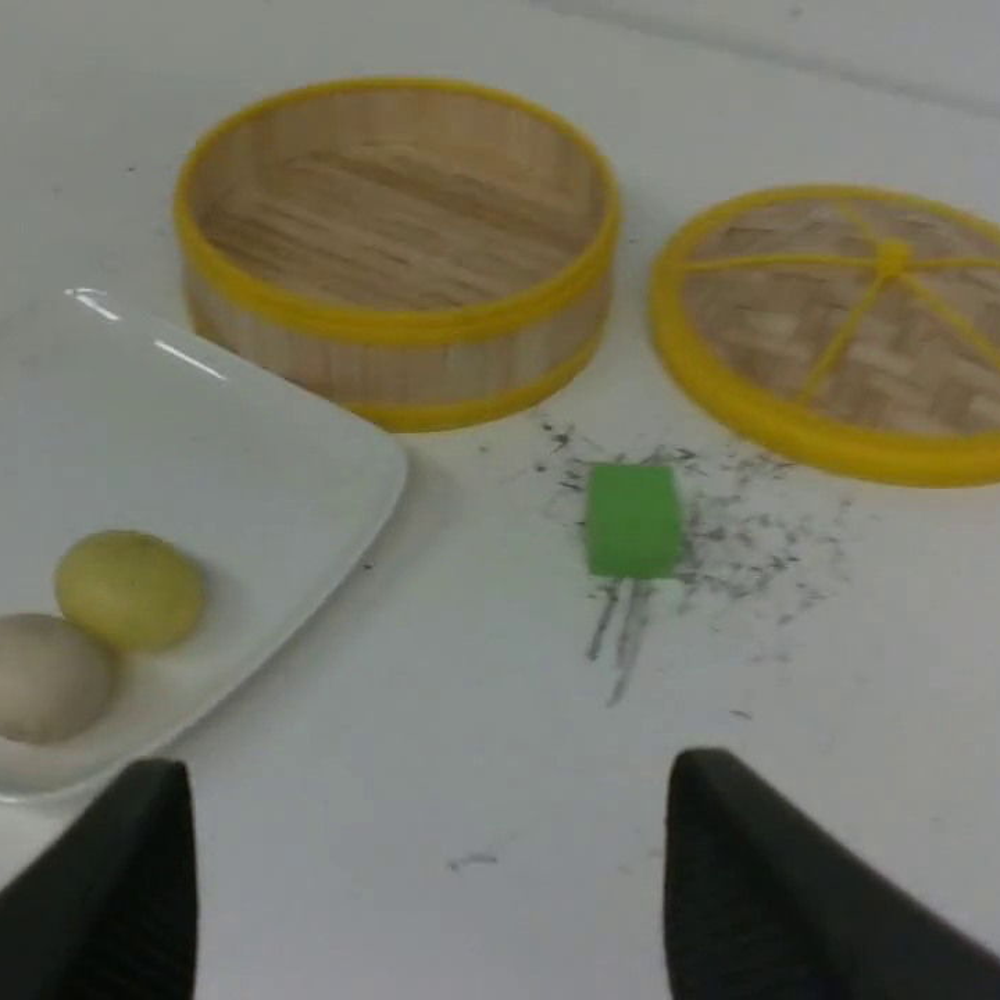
### Does the green cube at pixel (634,521) fit in 9 cm of space side to side? Answer yes or no.
Yes.

### Which has more distance from the camera: the plate at pixel (46,403) or the green cube at pixel (634,521)?
The plate.

### How long would a straight line from the woven lid at pixel (881,334) to the steamer basket at pixel (396,328) be (cm)?
22.7 cm.

### How far is the steamer basket at pixel (396,328) from me, looking through this camera (cm)?
55.0 cm.

